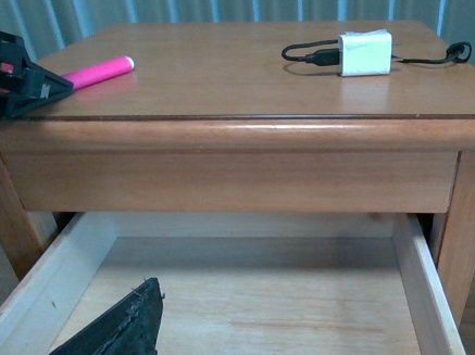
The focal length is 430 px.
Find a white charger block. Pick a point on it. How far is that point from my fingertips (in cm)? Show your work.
Where the fingertips would meet: at (330, 290), depth ≈ 10.0 cm
White charger block: at (366, 51), depth ≈ 39.6 cm
Ahead = object depth - fingertip depth = 39.6 - 10.0 = 29.6 cm
Right of the fingertips ≈ 5.7 cm
Down from the fingertips ≈ -15.3 cm
Distance = √(ahead² + right² + down²) = √(29.6² + 5.7² + (-15.3)²) = 33.8 cm
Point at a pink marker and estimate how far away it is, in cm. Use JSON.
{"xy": [120, 65], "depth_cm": 42.0}
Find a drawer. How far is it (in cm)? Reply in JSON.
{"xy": [309, 334], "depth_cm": 39.8}
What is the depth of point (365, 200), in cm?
36.3
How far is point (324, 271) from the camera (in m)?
0.467
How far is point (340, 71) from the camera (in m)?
0.408
